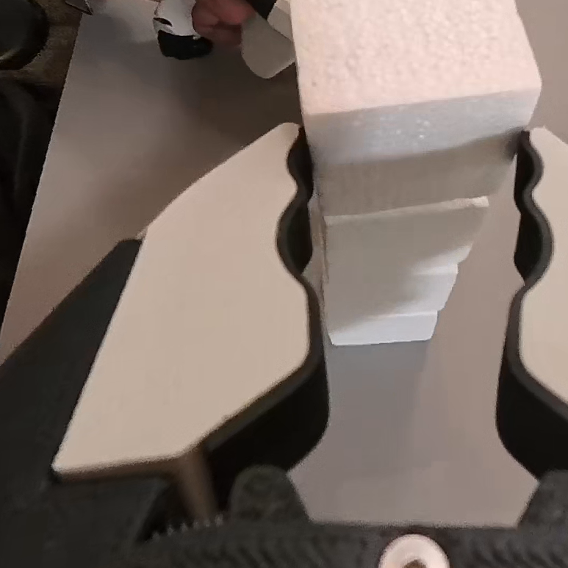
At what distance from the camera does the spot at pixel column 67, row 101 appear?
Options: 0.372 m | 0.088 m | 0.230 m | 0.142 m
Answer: 0.372 m
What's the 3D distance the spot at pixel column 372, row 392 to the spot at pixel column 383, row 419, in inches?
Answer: 0.5 in
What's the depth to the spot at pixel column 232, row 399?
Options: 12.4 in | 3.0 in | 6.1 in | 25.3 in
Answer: 3.0 in
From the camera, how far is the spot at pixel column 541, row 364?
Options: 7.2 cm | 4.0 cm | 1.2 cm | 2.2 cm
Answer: 7.2 cm
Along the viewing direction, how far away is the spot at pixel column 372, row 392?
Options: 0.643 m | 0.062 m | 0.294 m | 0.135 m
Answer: 0.294 m
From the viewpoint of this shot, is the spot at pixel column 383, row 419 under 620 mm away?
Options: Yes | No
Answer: Yes
